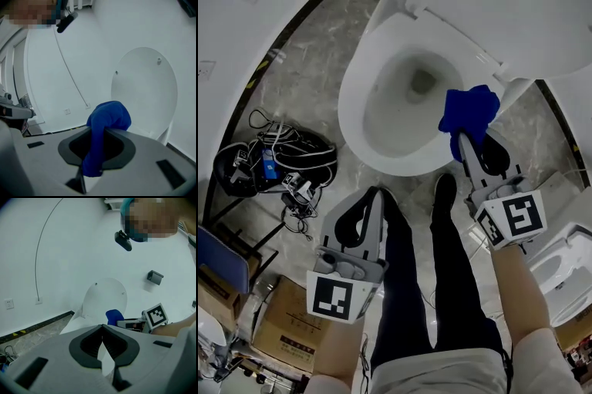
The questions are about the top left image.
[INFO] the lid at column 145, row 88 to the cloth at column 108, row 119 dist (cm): 23
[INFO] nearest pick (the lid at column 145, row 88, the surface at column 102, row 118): surface at column 102, row 118
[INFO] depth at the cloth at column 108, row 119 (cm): 10
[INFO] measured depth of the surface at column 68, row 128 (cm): 90
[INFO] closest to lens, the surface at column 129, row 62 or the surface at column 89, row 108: surface at column 129, row 62
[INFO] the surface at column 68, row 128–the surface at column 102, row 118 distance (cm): 109
